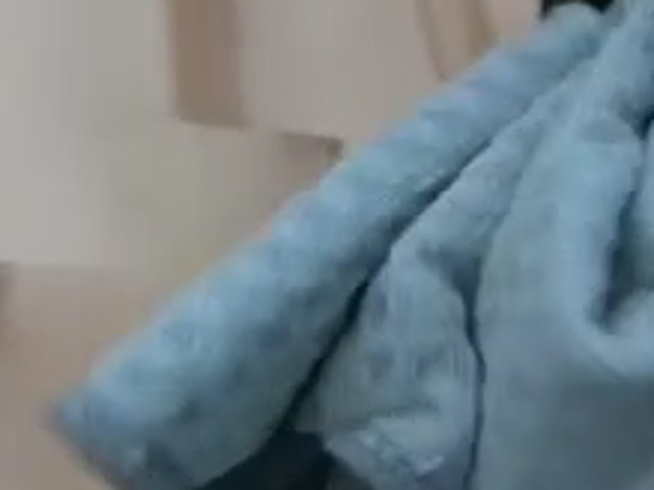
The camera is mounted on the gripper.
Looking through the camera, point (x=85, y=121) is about 0.236 m away.
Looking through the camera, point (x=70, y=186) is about 0.225 m away.
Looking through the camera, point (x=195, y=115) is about 0.246 m away.
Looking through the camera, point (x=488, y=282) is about 0.107 m away.
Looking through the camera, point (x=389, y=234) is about 0.113 m away.
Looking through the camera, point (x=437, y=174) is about 0.115 m away.
